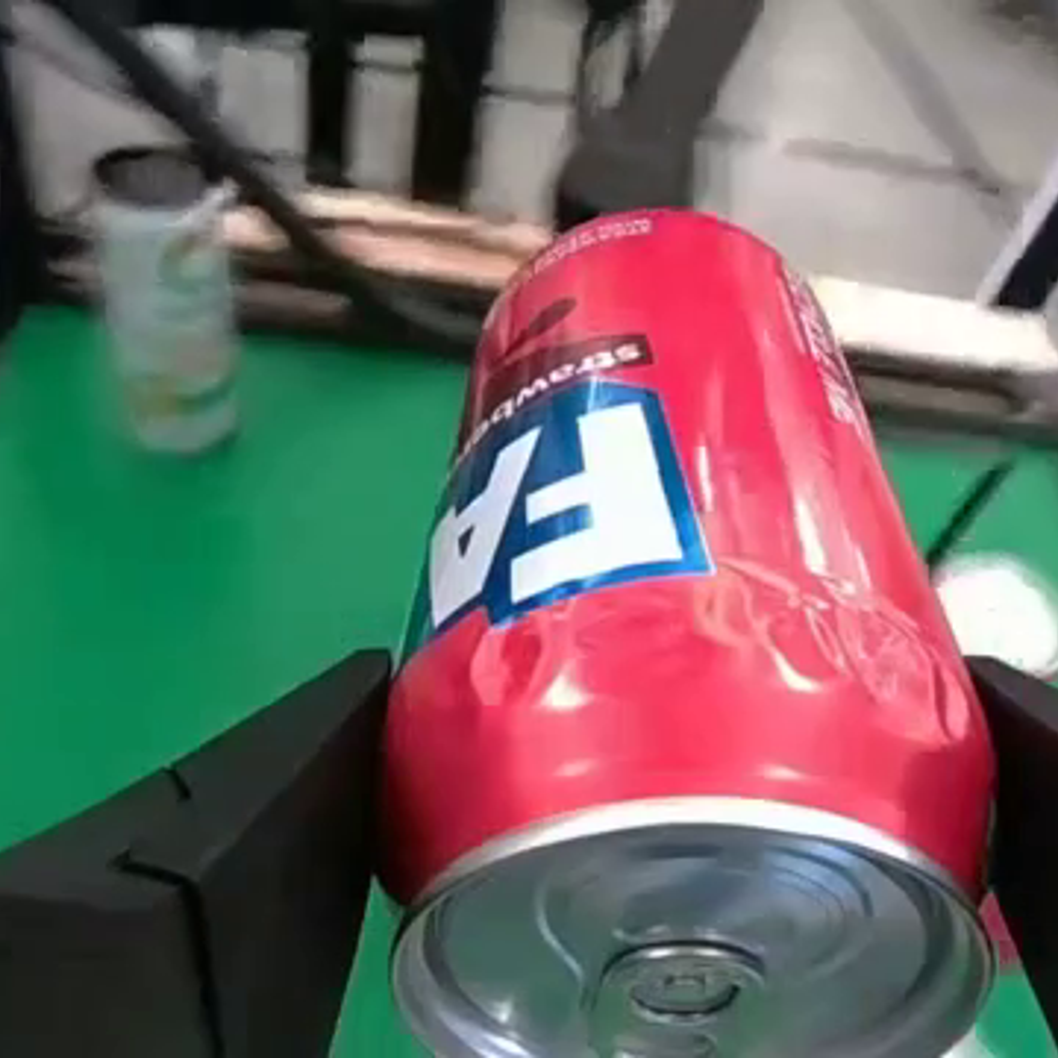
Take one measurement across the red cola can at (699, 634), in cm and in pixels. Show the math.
Real size ≈ 5.4 cm
Opposite edges: (407, 634), (950, 634)
Size in pixels = 950 - 407 = 543 px
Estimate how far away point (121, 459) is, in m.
0.526
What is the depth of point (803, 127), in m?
3.033
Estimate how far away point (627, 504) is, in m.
0.094
